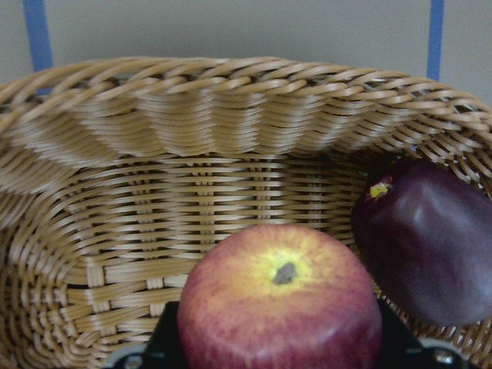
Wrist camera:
**Question:** Suppose the dark maroon apple seen at (423, 222) was the goal and the gripper had been traveling to the right as the camera sees it. Has it overshot or stopped short?
**Answer:** stopped short

**Question:** After a horizontal flip of the picture, would the dark maroon apple seen at (423, 222) sit further to the left or right than the red apple seen at (279, 297)?
**Answer:** left

**Question:** Trimming the image from the bottom edge upward, which of the red apple seen at (279, 297) or the dark maroon apple seen at (423, 222) stays visible longer?
**Answer:** the dark maroon apple

